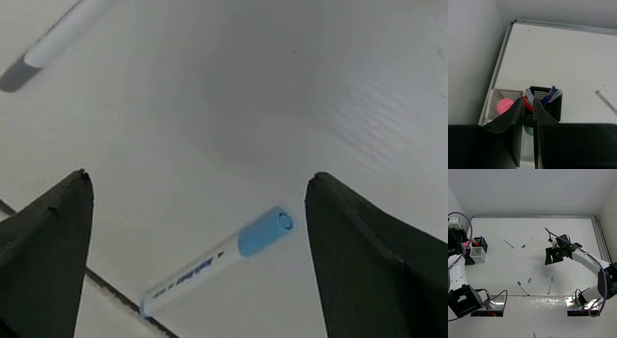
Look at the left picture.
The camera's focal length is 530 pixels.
gripper approach offset of the grey-tipped pen near column 76, row 23 (cm):
12.2
gripper approach distance the blue-capped pen near column 221, row 263 (cm):
4.1
the grey-tipped pen near column 76, row 23 lateral offset from jaws (cm; use signs: + is left):
6.2
